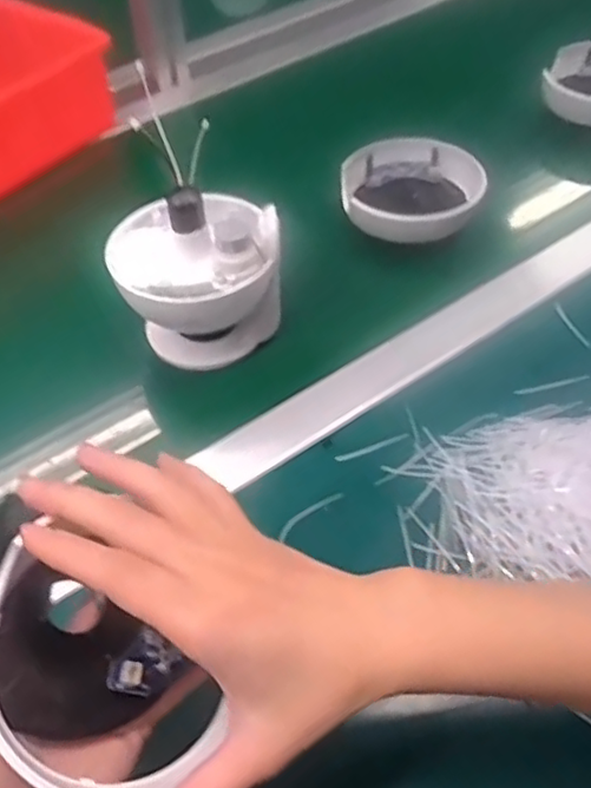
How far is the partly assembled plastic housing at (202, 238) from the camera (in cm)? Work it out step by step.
Endpoints: (139, 61), (217, 369)
Real size ≈ 22.4 cm
Size in the image = √((217 - 139)² + (369 - 61)²) = 318 px
Focal length ≈ 690 px
Depth = focal length · real size / size in the image = 690 · 22.4 / 318 = 48.6 cm
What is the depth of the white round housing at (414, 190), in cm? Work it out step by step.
Endpoints: (341, 188), (487, 188)
Real size ≈ 12.6 cm
Size in the image = 487 - 341 = 146 px
Depth = focal length · real size / size in the image = 690 · 12.6 / 146 = 59.5 cm
